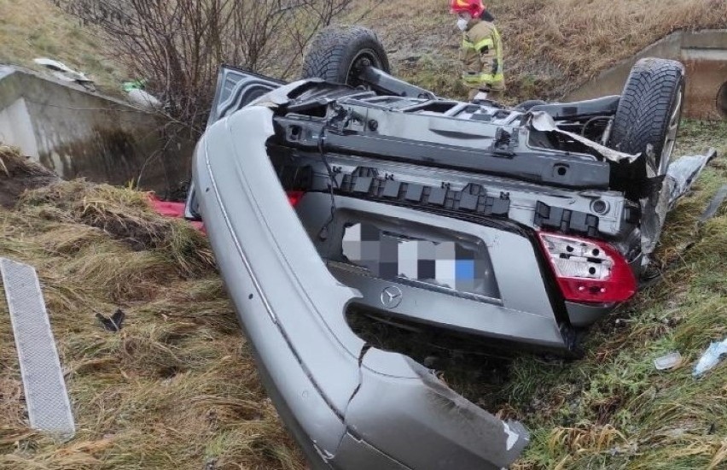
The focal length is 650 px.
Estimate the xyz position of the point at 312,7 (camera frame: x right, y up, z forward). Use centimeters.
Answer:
(-52, 233, 662)

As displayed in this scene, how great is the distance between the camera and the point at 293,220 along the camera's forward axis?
2.18 metres

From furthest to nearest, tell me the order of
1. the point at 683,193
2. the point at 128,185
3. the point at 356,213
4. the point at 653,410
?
the point at 128,185
the point at 683,193
the point at 356,213
the point at 653,410

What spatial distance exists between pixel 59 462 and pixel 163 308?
1.19 meters

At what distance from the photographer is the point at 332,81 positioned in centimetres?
396

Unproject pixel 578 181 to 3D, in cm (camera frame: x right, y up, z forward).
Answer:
(78, 20, 236)

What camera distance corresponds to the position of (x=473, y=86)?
20.7 feet

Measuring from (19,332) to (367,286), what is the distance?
4.72ft

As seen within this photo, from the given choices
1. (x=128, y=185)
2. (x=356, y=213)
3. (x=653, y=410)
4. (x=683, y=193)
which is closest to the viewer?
(x=653, y=410)

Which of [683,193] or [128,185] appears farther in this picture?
[128,185]

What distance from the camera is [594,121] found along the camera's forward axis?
147 inches

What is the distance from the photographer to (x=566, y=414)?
242 cm

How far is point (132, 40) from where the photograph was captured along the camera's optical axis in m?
5.96

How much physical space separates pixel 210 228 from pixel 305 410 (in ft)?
2.88

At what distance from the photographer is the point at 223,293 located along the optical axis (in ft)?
11.1

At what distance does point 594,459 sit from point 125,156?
17.1ft

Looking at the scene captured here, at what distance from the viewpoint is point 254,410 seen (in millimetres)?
2498

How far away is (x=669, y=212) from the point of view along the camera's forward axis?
3871 millimetres

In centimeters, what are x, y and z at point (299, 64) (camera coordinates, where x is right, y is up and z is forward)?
(-68, 181, 687)

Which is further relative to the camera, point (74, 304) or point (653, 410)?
point (74, 304)

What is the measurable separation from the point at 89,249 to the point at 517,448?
2.64 metres

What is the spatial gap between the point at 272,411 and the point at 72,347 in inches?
34.9

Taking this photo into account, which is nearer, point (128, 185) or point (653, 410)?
point (653, 410)
